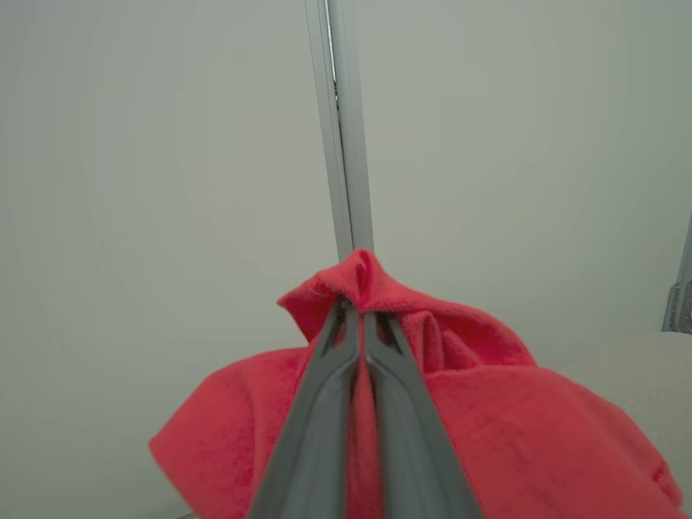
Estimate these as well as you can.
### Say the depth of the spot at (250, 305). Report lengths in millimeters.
Depth: 600 mm.

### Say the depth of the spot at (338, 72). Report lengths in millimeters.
Depth: 562 mm.

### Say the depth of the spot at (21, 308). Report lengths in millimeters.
Depth: 498 mm.

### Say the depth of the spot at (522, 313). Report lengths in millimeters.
Depth: 805 mm.

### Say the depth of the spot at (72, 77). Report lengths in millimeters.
Depth: 460 mm.

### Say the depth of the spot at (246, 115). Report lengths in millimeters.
Depth: 532 mm.

